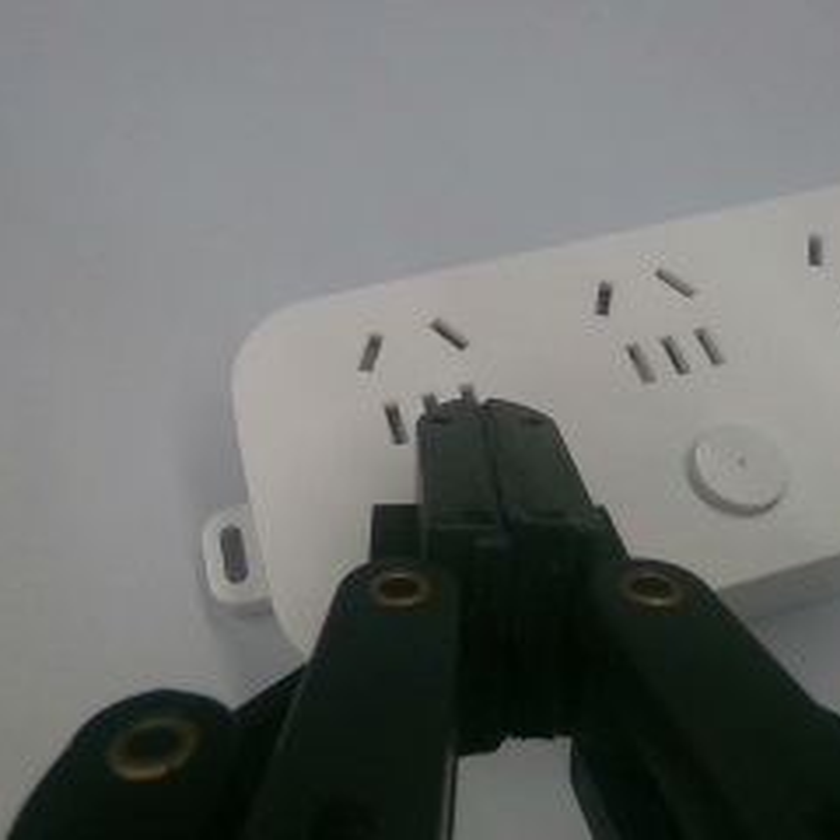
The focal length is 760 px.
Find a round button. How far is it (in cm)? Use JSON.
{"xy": [736, 463], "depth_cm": 11.6}
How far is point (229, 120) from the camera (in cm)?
20.3
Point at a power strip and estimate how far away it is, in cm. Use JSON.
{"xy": [827, 365], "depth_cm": 12.7}
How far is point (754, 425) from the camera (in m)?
0.121
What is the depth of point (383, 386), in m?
0.125
